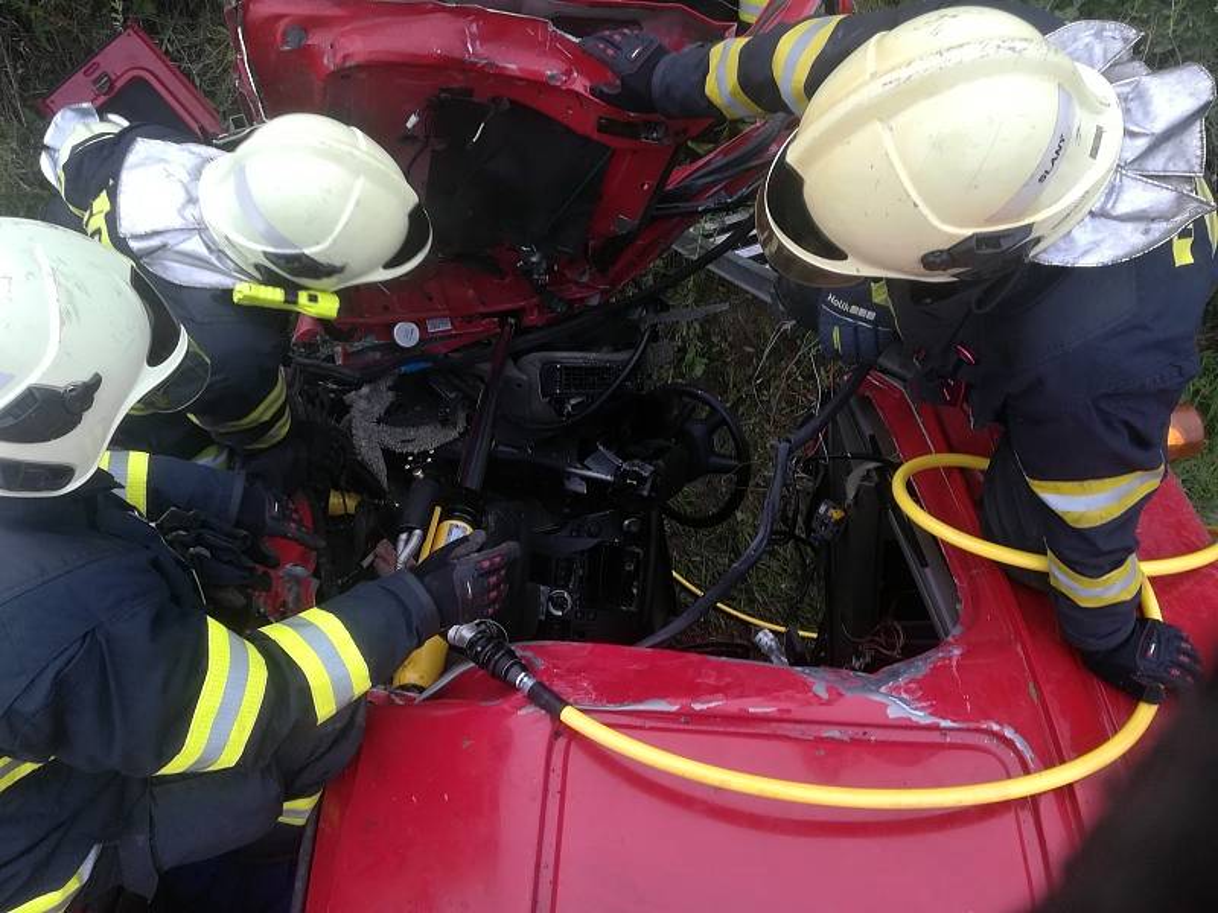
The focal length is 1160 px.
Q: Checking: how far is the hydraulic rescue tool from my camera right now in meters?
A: 1.86
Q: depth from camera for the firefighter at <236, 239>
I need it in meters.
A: 1.67
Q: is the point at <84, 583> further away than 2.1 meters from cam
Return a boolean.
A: False
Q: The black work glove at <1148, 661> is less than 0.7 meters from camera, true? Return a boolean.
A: False
